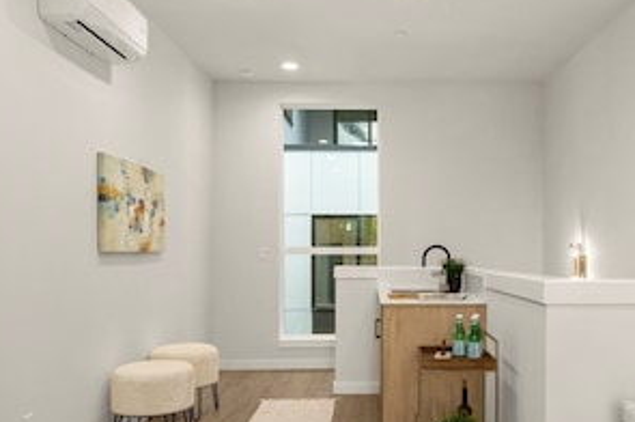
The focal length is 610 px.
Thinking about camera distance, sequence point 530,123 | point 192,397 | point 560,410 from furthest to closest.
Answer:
point 530,123, point 192,397, point 560,410

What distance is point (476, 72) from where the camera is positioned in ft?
19.5

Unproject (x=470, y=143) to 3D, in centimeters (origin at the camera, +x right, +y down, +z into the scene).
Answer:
(162, -69, 625)

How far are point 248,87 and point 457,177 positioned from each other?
234cm

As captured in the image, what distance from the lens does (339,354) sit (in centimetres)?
516

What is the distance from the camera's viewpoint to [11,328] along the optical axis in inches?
119

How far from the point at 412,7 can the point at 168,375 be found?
2.95 m

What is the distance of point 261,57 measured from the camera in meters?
5.64

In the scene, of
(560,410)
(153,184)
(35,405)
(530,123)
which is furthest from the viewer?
(530,123)

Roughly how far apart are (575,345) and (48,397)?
8.65 ft

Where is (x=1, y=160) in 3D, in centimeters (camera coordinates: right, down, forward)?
(-140, -21, 299)

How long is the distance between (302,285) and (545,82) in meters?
3.29

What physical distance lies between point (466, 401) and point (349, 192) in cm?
373

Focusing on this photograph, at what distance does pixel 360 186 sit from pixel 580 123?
2.44 meters

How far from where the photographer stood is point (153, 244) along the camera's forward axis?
4.67m

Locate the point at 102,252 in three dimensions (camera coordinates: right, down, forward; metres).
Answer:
(-1.29, 0.27, 3.92)

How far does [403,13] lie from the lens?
14.7 ft

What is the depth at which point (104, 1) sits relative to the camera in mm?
3474

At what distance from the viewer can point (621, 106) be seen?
414 centimetres

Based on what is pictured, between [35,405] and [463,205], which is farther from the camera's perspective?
[463,205]

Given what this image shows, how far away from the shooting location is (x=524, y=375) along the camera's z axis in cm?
266

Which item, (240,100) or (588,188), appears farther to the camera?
(240,100)

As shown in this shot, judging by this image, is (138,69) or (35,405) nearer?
(35,405)
